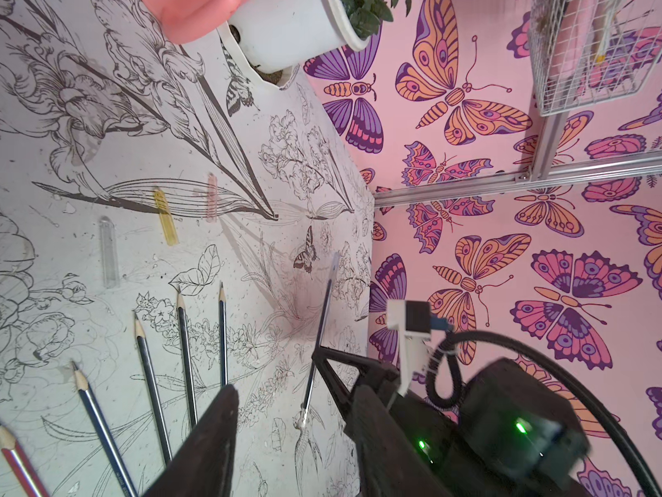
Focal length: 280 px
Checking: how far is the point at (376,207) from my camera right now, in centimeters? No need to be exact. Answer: 94
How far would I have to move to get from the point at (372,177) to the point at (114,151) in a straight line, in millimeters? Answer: 722
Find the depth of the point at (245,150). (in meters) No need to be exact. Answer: 0.35
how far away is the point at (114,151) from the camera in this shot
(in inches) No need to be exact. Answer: 8
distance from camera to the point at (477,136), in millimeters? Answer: 681
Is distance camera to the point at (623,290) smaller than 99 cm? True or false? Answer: True.
